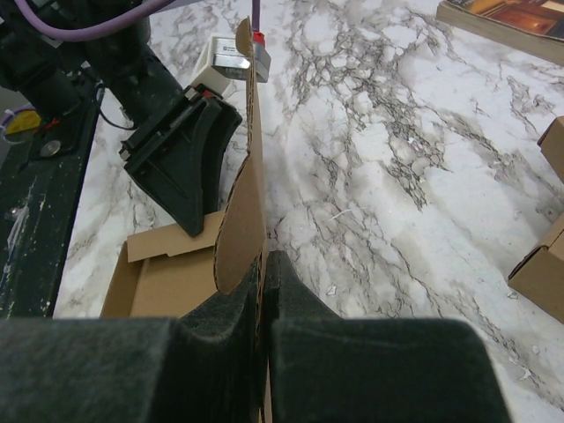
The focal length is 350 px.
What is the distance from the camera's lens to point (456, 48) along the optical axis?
44.8 centimetres

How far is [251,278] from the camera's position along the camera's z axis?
0.353 feet

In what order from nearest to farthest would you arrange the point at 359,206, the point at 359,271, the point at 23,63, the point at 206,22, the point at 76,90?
the point at 359,271, the point at 359,206, the point at 23,63, the point at 76,90, the point at 206,22

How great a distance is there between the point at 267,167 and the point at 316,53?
0.704ft

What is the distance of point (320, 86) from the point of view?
45.4cm

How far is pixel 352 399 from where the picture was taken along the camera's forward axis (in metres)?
0.03

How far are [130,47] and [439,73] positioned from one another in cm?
35.3

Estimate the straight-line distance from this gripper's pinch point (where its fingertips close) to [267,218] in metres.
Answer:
0.21

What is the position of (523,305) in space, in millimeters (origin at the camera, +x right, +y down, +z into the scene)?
(189, 73, 270)

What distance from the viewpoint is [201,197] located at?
31.6 cm

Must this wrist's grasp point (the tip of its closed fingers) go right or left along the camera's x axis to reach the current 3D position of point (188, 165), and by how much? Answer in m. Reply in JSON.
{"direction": "left", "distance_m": 0.078}

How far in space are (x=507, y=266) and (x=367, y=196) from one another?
0.14m

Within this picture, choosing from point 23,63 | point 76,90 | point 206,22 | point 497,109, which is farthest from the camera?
point 206,22

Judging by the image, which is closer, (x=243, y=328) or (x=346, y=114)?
(x=243, y=328)

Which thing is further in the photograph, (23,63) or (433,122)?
(23,63)

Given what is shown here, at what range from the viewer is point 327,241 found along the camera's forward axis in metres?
0.33

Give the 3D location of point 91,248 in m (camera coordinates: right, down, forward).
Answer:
(-0.212, 0.038, 0.379)

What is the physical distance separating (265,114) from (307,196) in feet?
0.47

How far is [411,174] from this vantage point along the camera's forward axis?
355mm

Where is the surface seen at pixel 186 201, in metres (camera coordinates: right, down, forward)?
(-0.088, -0.011, 0.314)

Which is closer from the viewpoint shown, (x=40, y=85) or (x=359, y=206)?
(x=359, y=206)

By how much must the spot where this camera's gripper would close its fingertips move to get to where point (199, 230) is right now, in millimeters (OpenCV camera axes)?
(-71, -2, 172)

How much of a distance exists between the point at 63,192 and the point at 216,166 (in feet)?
0.75

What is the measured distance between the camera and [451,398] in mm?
29

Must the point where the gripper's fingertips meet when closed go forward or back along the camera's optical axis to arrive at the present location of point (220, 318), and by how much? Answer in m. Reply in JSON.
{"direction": "back", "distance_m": 0.073}

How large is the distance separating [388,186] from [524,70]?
23.5 centimetres

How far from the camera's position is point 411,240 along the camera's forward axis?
12.46 inches
